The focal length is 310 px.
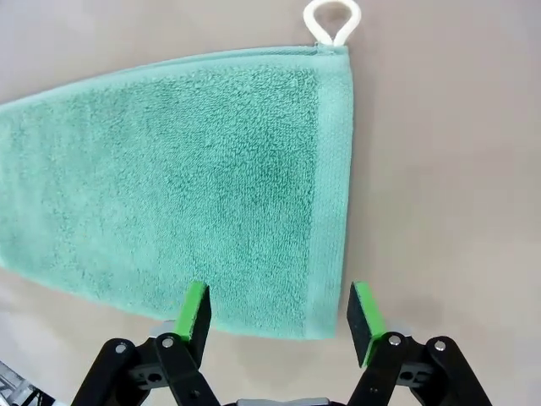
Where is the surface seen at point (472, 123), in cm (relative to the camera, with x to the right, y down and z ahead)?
(11.1, -4.7, 13.8)

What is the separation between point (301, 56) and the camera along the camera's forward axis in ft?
0.477

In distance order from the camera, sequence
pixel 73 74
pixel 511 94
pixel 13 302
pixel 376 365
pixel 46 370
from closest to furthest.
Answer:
pixel 376 365
pixel 511 94
pixel 73 74
pixel 13 302
pixel 46 370

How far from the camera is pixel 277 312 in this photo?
0.197 meters

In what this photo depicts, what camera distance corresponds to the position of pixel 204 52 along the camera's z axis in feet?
0.510

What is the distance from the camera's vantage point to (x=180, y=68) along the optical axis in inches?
6.31

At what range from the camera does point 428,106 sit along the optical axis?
14.2 centimetres

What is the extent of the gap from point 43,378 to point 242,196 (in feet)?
1.606

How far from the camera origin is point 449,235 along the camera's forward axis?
16.0 centimetres

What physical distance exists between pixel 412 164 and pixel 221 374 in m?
0.216

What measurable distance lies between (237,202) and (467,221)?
0.138 metres

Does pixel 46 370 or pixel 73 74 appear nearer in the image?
pixel 73 74

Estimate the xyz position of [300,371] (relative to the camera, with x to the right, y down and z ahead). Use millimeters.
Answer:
(22, 125, 213)

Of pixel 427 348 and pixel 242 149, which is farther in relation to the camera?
pixel 242 149

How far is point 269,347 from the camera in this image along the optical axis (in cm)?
21.1

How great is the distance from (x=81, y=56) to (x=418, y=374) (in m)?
0.262

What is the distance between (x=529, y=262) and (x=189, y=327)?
21.1 centimetres

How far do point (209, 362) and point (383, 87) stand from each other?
0.236 meters

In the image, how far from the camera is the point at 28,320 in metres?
0.292

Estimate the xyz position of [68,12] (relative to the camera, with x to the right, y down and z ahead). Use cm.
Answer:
(-15.6, -15.1, 16.0)

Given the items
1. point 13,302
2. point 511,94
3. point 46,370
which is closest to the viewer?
point 511,94

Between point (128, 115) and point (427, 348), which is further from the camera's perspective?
point (128, 115)

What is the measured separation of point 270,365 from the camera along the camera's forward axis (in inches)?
8.52
